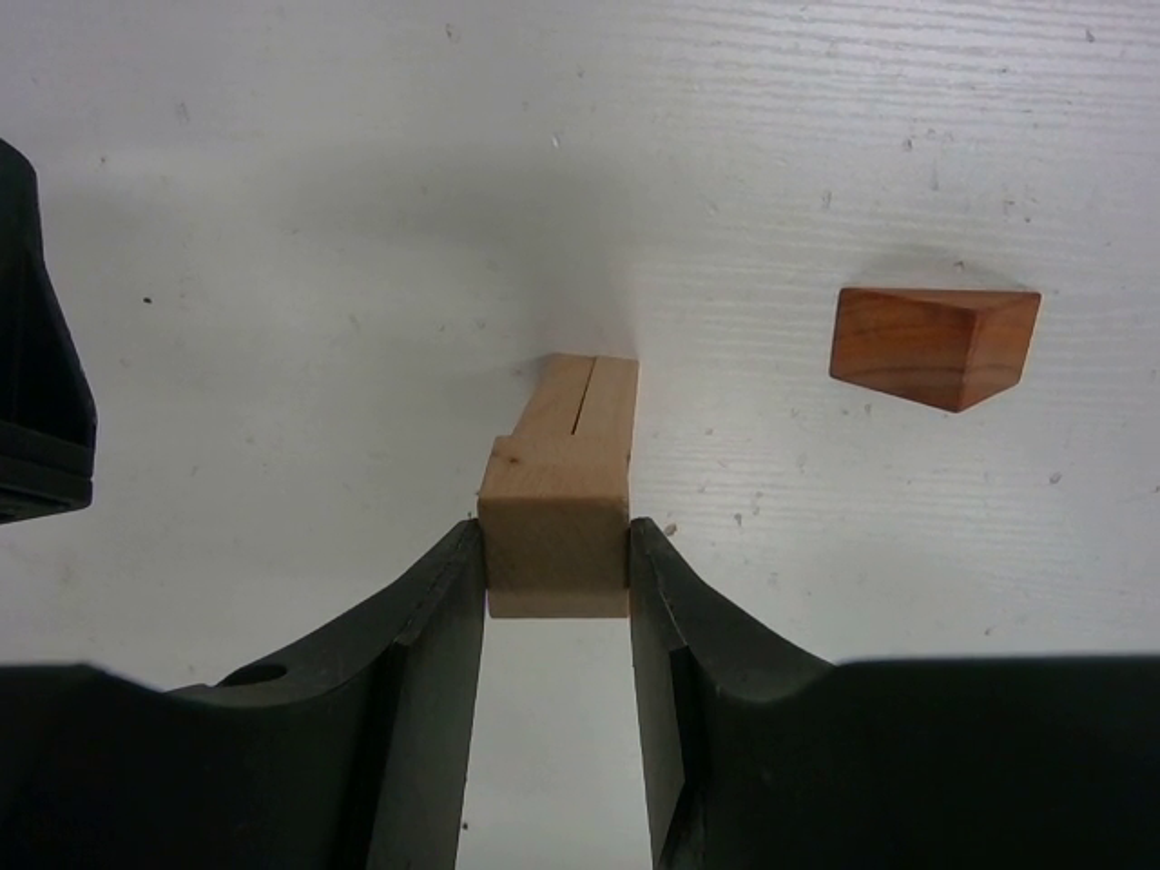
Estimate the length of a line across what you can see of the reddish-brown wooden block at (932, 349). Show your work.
True size ≈ 5.8 cm
Edges: (833, 348), (1026, 351)
Apparent size = √((1026 − 833)² + (351 − 348)²) = 193 px
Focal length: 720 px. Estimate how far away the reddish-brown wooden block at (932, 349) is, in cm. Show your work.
Depth = focal length × true size / apparent size = 720 × 5.8 / 193 = 21.6 cm
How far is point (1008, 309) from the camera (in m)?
0.20
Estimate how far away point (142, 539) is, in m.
0.28
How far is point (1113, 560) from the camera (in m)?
0.25
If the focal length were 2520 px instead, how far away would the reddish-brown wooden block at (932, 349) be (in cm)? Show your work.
Depth = focal length × true size / apparent size = 2520 × 5.8 / 193 = 75.7 cm
